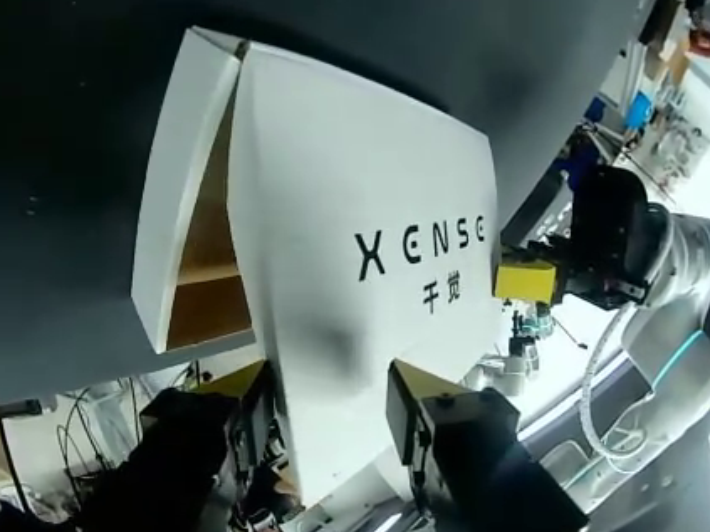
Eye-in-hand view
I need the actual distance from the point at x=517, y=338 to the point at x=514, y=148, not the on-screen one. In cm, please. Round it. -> 121cm.
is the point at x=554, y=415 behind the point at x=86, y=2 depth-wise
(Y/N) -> Y.
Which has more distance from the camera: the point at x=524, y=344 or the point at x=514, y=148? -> The point at x=524, y=344.
